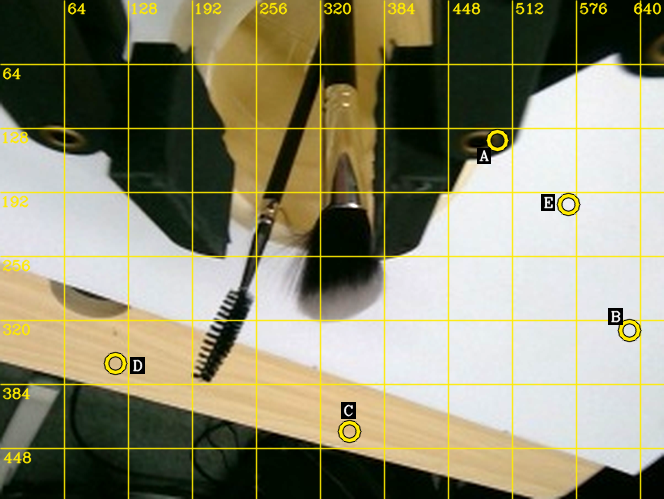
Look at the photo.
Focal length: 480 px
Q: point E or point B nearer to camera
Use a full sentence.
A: For point E versus point B, closer to the camera is point E.
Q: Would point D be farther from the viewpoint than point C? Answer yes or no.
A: no
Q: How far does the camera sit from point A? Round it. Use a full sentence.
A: Relative to the camera, point A sits at a depth of 7 cm.
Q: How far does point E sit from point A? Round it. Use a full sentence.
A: The segment joining point A and point E has a length of 25 cm.
